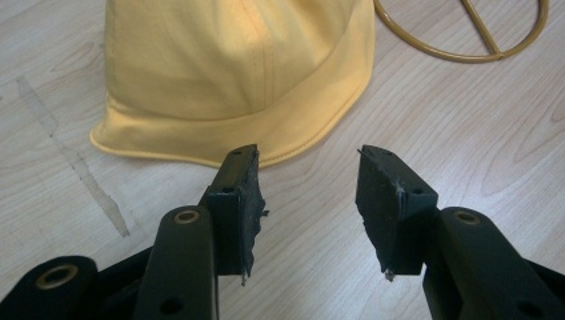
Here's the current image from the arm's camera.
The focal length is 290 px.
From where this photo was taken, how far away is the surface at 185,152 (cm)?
About 19.1cm

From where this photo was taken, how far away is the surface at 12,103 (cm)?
About 21.1cm

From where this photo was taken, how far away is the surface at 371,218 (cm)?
About 9.3cm

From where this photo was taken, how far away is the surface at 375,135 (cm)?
About 21.3cm

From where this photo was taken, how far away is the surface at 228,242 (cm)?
About 7.8cm

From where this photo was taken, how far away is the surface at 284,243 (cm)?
About 18.9cm

